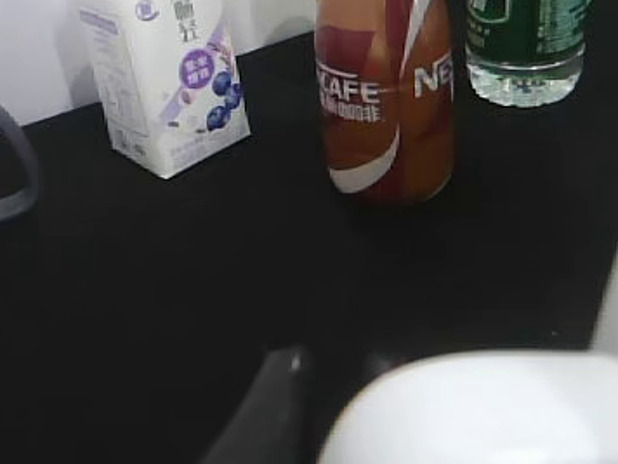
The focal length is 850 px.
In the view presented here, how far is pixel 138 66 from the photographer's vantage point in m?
0.384

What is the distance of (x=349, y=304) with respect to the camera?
31.2 centimetres

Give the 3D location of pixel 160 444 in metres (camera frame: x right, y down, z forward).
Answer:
(-0.046, 0.065, 0.269)

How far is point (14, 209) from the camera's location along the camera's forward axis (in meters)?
0.369

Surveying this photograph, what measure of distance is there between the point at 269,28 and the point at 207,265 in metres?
0.232

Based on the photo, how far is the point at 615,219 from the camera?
1.107 feet

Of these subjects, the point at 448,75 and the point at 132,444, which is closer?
the point at 132,444

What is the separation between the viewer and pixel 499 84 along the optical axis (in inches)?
16.64

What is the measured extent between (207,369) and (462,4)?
342 millimetres

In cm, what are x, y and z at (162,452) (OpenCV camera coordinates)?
(-4.5, 6.7, 26.6)

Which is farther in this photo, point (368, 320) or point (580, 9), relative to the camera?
point (580, 9)

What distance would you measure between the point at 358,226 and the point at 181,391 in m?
0.106

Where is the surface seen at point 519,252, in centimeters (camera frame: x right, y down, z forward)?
(8.1, 0.8, 32.7)

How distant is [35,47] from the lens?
0.460 meters

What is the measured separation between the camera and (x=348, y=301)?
0.314 metres

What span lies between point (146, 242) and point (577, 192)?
0.182 m

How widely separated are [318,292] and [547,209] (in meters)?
0.103

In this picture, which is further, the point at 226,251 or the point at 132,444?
the point at 226,251

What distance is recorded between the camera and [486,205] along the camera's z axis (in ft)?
1.166

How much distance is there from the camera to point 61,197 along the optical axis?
1.327ft

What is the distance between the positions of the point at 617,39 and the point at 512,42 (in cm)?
10.5
